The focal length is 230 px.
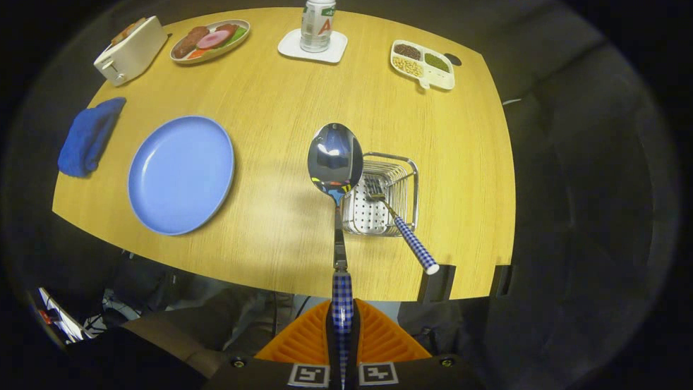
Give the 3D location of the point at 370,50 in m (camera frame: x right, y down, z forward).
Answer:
(0.053, -0.377, 0.423)

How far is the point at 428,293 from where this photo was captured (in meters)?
0.331

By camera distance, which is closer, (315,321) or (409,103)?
(315,321)

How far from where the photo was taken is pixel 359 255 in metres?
0.333

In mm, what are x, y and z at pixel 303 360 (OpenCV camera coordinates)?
(-17, 75, 68)

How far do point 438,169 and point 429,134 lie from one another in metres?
0.078

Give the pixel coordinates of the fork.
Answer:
[399,225]

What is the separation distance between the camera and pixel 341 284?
4.88 inches

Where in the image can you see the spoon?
[335,161]

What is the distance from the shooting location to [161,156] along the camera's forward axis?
0.294 meters

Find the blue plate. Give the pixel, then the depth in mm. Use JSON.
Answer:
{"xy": [181, 174], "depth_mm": 302}

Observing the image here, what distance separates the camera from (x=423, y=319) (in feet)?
3.189

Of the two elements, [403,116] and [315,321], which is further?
[403,116]

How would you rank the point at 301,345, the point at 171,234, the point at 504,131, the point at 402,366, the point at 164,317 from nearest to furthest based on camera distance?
the point at 402,366 → the point at 301,345 → the point at 171,234 → the point at 164,317 → the point at 504,131

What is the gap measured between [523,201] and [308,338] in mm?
563

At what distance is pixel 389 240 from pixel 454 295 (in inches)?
7.15

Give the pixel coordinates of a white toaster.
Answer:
[130, 51]

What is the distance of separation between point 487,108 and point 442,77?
0.139 meters

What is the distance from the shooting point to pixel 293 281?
31.1cm

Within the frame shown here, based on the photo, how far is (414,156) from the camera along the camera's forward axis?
37.7 cm

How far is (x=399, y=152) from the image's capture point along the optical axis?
0.374 m

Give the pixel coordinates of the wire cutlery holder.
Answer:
[370,218]

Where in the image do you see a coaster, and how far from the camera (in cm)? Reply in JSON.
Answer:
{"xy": [331, 54], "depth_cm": 39.4}
